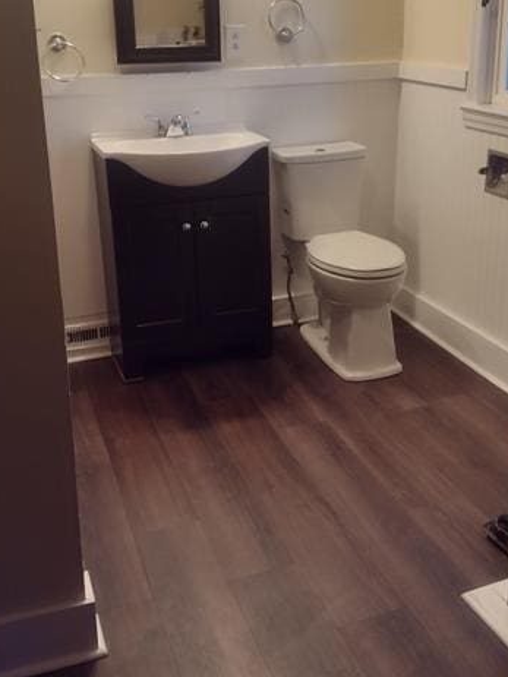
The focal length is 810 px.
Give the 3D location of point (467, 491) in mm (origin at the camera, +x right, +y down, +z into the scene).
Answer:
(639, 454, 2442)

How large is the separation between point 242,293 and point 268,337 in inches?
9.1

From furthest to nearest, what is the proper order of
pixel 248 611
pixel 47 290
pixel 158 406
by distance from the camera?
pixel 158 406 → pixel 248 611 → pixel 47 290

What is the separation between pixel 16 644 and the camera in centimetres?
181

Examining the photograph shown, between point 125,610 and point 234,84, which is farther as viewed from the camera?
point 234,84

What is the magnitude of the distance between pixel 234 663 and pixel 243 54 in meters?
2.33

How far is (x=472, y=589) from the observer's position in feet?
6.73

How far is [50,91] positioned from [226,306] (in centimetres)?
106

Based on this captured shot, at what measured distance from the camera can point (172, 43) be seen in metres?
3.10

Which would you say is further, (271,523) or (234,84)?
(234,84)

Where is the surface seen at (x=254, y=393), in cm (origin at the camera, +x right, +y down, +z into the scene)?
(0, 20, 306)

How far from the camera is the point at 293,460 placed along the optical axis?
263 centimetres

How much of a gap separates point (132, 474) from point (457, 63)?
6.42 ft

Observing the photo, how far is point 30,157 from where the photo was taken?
4.91ft

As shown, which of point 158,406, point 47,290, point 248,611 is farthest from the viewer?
point 158,406

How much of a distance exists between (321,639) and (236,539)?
0.42 meters

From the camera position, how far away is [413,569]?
2132 millimetres

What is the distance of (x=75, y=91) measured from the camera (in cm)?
303

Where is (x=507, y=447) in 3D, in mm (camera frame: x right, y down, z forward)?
(831, 355, 2672)

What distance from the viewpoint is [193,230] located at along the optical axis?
303 cm

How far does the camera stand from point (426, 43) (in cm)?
325

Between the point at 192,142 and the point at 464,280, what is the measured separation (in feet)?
3.98

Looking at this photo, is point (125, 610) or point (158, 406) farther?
point (158, 406)
